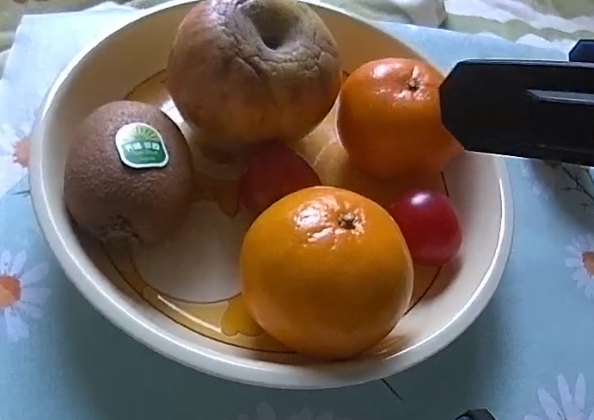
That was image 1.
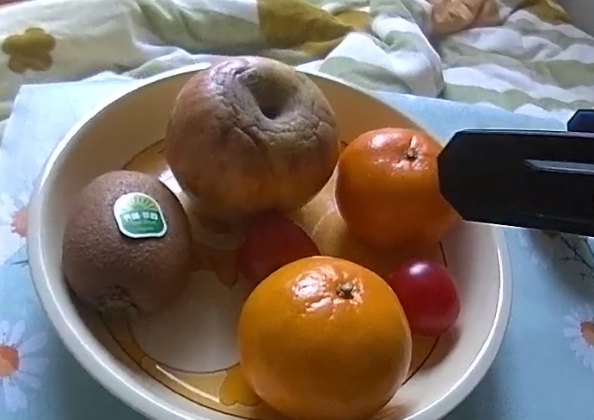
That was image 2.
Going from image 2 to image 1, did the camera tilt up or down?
Down.
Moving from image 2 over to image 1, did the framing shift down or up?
Down.
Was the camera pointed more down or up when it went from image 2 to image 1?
Down.
